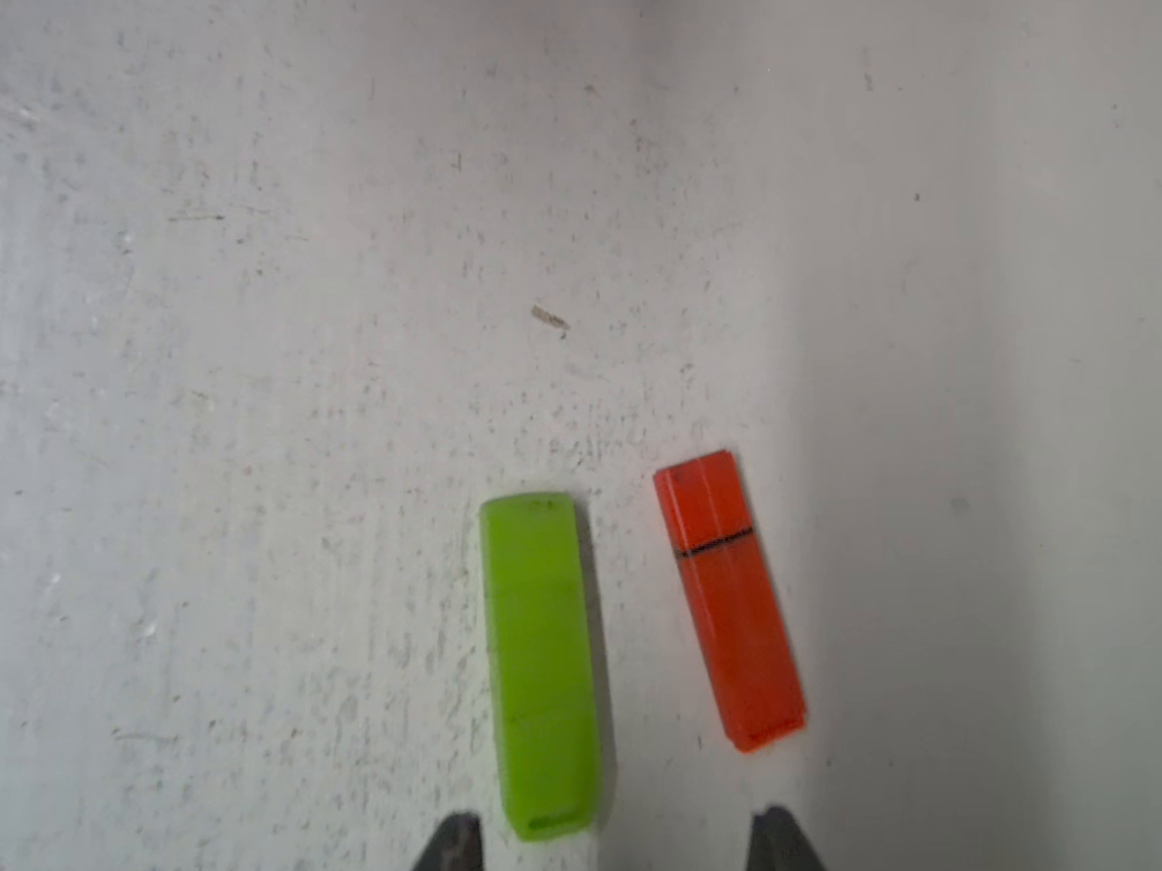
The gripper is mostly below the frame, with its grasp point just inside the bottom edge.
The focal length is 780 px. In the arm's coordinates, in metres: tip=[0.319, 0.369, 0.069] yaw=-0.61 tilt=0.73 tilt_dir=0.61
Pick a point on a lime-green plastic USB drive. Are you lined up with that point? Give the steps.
Lime-green plastic USB drive: pixel (545, 670)
Where the gripper would land if lowered vertically: (539, 765)
Gap right in the picture ~ 0.000 m
Gap up in the picture ~ 0.016 m
Picture right, in the arm's axes = (cos(yaw), sin(yaw)) = (cos(-0.61), sin(-0.61)) = (0.820, -0.573)
Picture up, in the arm's axes = (-sin(yaw), cos(yaw)) = (0.573, 0.820)
Move = gap right * picture right + gap up * picture up = 0.000 * (0.820, -0.573) + 0.016 * (0.573, 0.820) = (0.009, 0.013) m
Target = tip + move = (0.319, 0.369) + (0.009, 0.013) = (0.328, 0.382) m
Length of the move = sqrt(0.009**2 + 0.013**2) = 0.016 m
Lined up (within 0.02 m)? 0.016 < 0.02, so yes
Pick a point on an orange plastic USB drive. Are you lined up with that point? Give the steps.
Orange plastic USB drive: pixel (728, 604)
Where the gripper would land if lowered vertically: (539, 765)
Gap right in the picture ~ 0.038 m
Gap up in the picture ~ 0.026 m
Picture right, in the arm's axes = (cos(yaw), sin(yaw)) = (cos(-0.61), sin(-0.61)) = (0.820, -0.573)
Picture up, in the arm's axes = (-sin(yaw), cos(yaw)) = (0.573, 0.820)
Move = gap right * picture right + gap up * picture up = 0.038 * (0.820, -0.573) + 0.026 * (0.573, 0.820) = (0.046, 0.000) m
Target = tip + move = (0.319, 0.369) + (0.046, 0.000) = (0.365, 0.369) m
Length of the move = sqrt(0.046**2 + 0.000**2) = 0.046 m
Lined up (within 0.02 m)? 0.046 >= 0.02, so no
